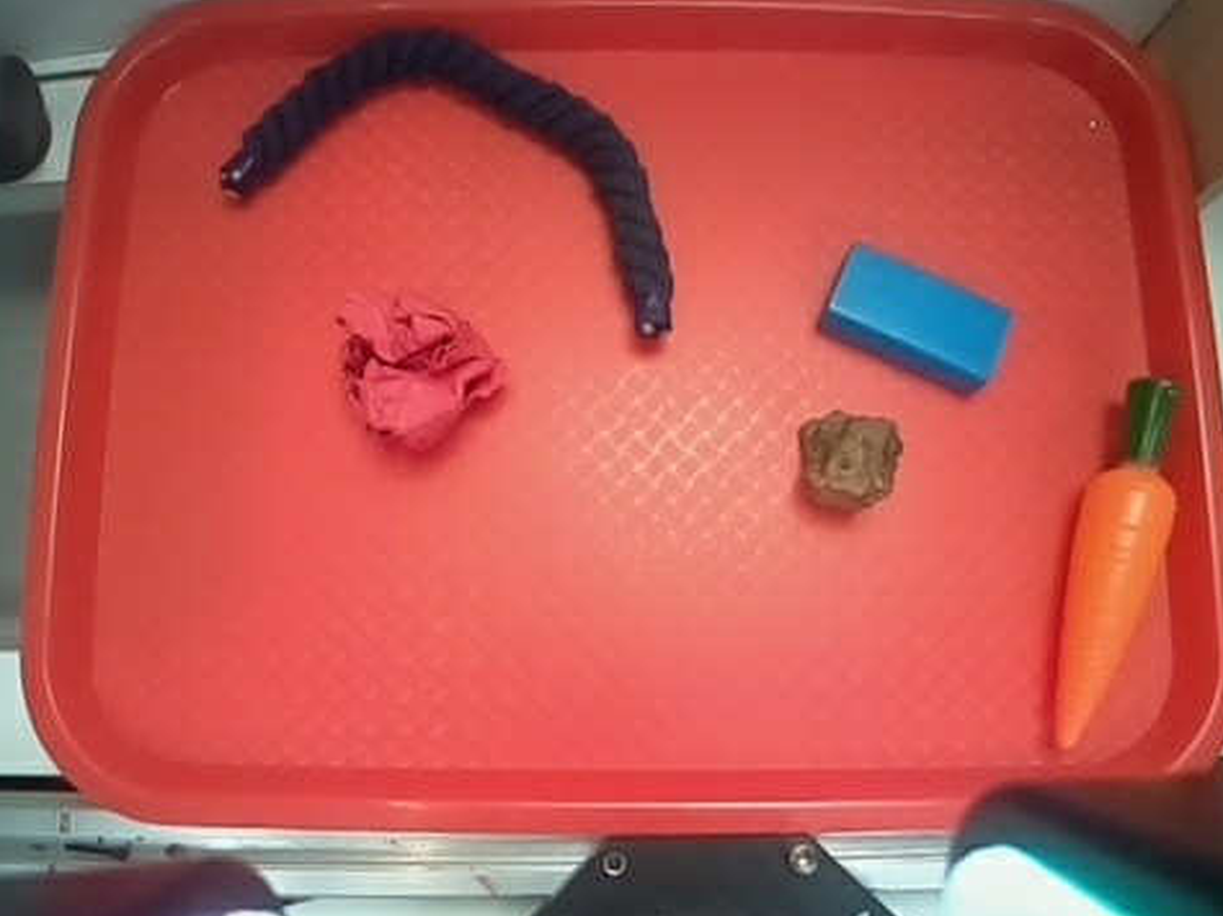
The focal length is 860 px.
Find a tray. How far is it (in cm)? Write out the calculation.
Pixel: (623, 710)
Endpoints: (45, 408), (1219, 408)
Size in pixels = 1219 - 45 = 1174 px
Real size ~ 40.4 cm
Depth = focal length * real size / size in pixels = 860 * 40.4 / 1174 = 29.6 cm
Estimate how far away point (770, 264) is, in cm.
30.6
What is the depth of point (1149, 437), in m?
0.282
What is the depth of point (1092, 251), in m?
0.309
